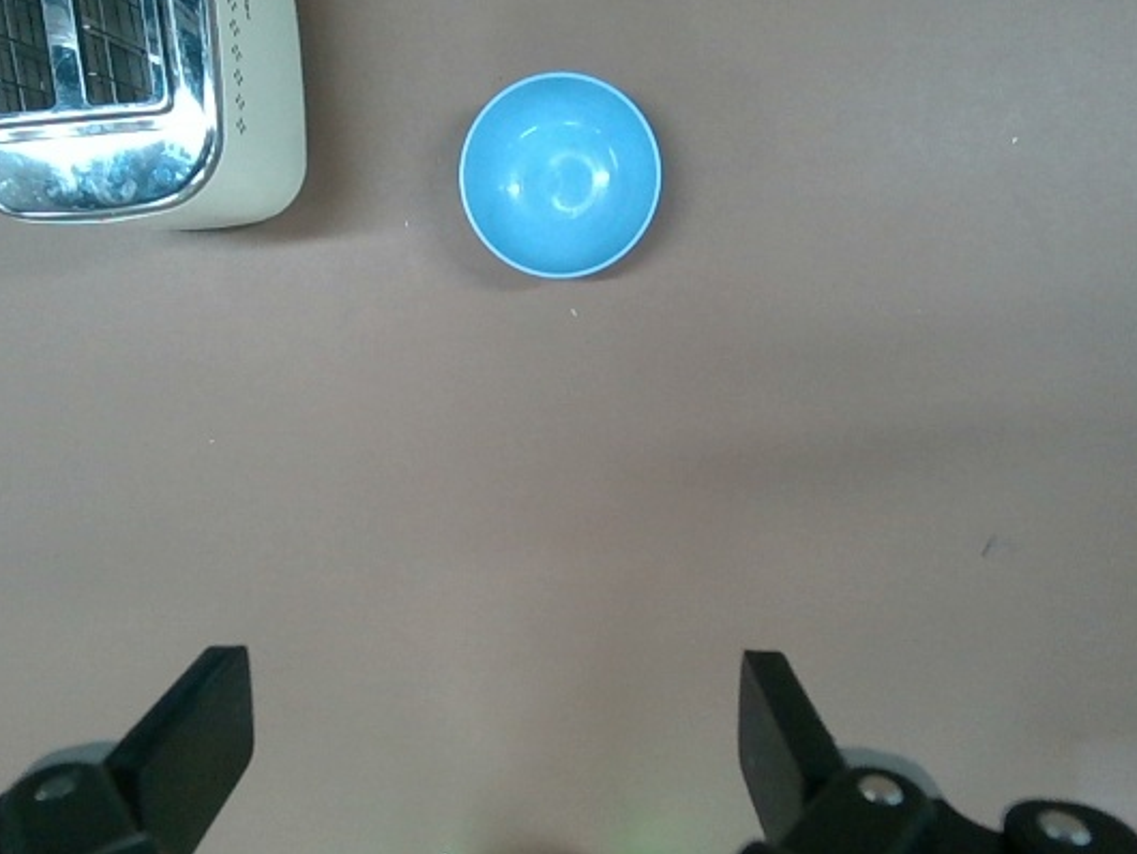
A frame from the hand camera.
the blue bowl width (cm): 13.9
